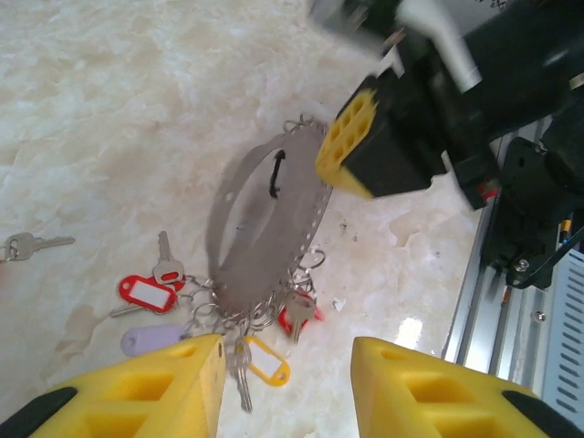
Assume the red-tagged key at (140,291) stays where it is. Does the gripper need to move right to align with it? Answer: no
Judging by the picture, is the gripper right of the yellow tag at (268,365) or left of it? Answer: right
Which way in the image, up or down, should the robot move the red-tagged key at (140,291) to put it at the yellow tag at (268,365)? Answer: down
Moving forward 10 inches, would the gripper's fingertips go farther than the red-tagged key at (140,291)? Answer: yes
